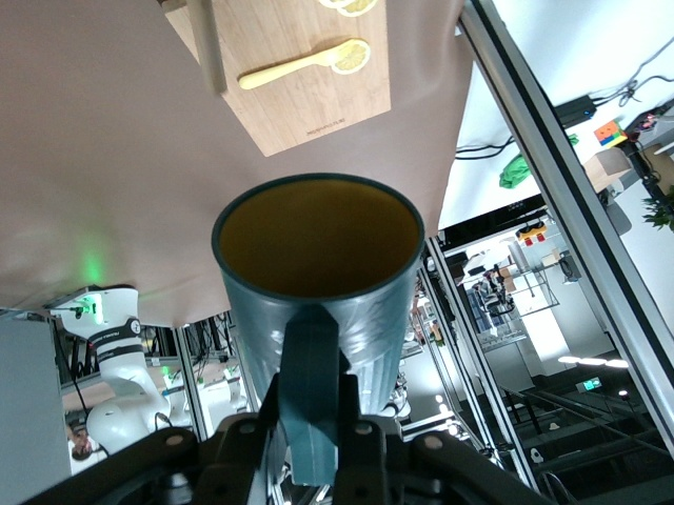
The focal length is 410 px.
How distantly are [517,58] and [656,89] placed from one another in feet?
2.750

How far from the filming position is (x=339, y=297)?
136 millimetres

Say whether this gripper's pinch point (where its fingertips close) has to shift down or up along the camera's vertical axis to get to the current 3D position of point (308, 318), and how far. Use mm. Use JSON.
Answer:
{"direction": "up", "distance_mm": 42}

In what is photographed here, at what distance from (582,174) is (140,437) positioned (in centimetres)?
104.0

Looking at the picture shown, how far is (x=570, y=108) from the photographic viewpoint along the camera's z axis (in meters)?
0.975

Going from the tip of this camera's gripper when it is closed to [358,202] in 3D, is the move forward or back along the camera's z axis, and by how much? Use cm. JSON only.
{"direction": "forward", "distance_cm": 2.2}

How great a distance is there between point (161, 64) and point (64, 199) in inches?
13.09

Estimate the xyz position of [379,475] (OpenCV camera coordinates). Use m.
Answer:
(0.009, 0.049, 0.091)

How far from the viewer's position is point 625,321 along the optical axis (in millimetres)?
430

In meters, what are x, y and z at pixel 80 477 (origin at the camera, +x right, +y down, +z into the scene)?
(-0.062, 0.052, 0.096)

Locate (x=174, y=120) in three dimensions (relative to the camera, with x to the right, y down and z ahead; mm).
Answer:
(-240, -197, 586)

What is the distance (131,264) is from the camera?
1.006 metres

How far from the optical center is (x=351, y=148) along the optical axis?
2.704ft

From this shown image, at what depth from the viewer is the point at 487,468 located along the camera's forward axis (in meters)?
0.099

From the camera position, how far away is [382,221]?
0.605ft

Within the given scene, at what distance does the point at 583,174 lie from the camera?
469 mm

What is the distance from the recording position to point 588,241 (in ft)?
1.481

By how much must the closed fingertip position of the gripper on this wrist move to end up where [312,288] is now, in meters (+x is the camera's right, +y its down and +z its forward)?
(-0.004, -0.046, 0.045)

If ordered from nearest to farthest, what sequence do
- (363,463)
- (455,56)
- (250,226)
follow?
(363,463) → (250,226) → (455,56)

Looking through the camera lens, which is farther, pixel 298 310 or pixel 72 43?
pixel 72 43

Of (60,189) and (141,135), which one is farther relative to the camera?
(60,189)

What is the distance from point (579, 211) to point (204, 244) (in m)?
0.845

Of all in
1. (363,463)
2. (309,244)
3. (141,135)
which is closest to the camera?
(363,463)

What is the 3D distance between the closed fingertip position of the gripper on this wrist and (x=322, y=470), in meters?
0.031

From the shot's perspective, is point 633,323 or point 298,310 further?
point 633,323

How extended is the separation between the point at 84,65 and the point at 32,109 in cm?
9.7
